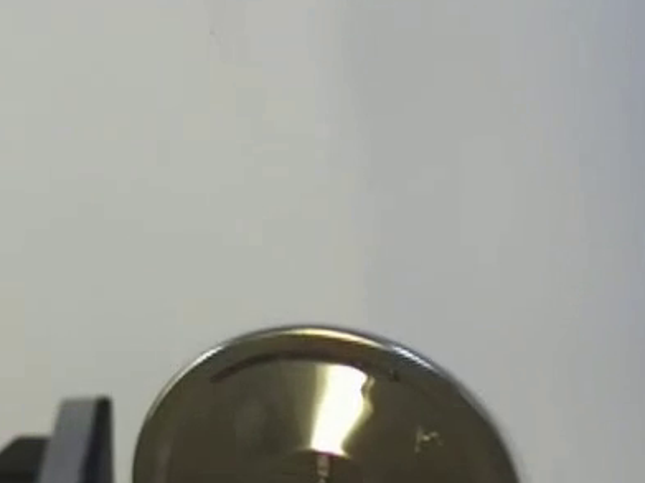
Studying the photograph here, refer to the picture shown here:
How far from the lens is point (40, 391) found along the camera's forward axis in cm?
32.0

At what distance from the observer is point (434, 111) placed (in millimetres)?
278

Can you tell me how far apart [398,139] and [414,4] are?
0.030m

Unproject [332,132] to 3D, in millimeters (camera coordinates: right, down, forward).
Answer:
(2, -25, 284)

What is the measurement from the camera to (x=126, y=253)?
0.303 metres

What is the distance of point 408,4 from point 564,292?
7.5 cm

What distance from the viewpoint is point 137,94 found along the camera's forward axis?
0.951 feet

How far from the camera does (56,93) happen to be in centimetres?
29.4

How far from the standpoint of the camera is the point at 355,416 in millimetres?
304

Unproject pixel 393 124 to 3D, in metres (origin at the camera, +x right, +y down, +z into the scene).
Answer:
(0.016, -0.026, 0.281)

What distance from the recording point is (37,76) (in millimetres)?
293

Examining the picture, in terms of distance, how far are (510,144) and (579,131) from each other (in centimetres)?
1.5

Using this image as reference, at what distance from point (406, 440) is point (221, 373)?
0.163 feet

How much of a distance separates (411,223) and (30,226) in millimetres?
97

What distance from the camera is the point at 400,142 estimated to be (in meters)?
0.281

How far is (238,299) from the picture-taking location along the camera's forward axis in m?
0.301

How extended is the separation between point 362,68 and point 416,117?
0.017m

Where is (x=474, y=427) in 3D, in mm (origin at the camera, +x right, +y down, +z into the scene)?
(37, 46, 298)
